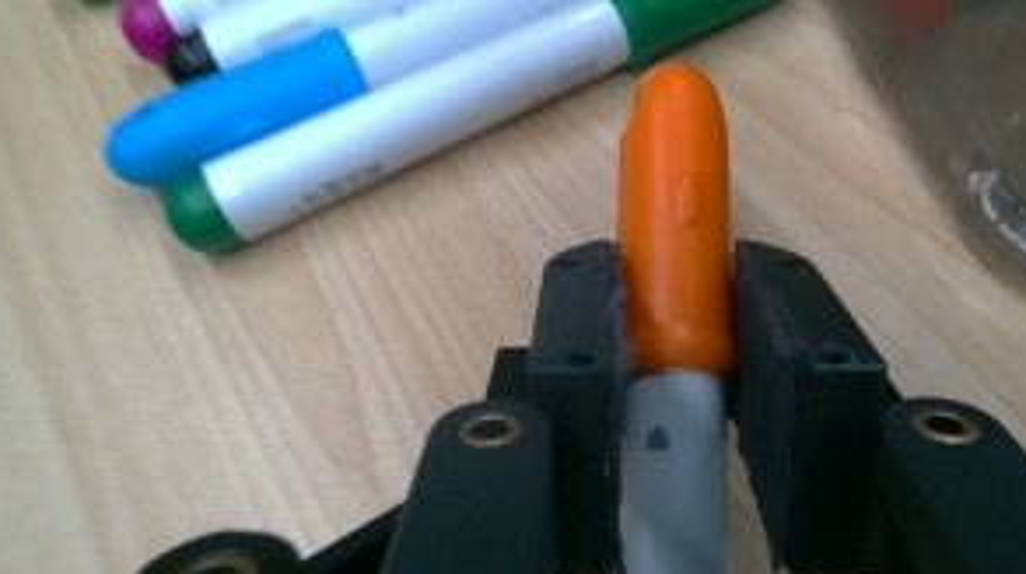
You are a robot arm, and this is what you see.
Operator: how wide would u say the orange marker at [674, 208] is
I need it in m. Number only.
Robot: 0.016
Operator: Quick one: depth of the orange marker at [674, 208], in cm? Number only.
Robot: 10.1
